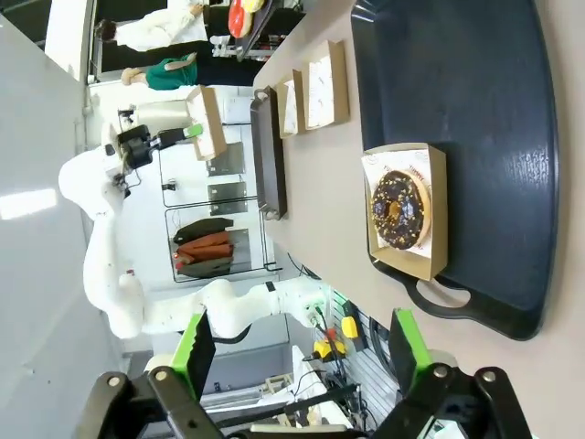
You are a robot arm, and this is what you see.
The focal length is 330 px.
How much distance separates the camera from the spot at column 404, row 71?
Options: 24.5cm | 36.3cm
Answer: 36.3cm
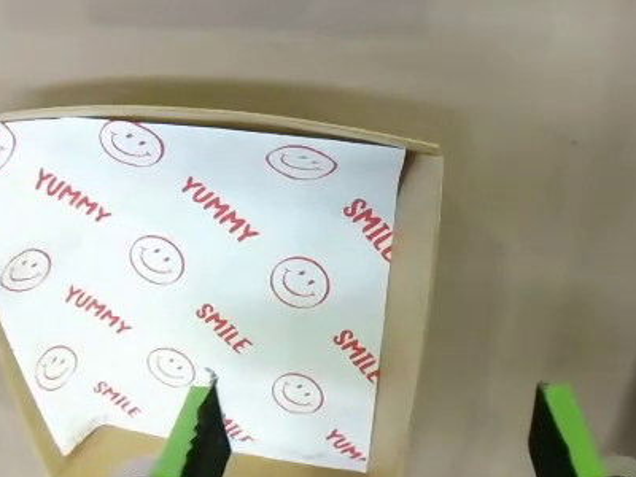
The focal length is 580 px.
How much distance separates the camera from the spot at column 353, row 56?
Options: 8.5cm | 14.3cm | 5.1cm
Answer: 14.3cm
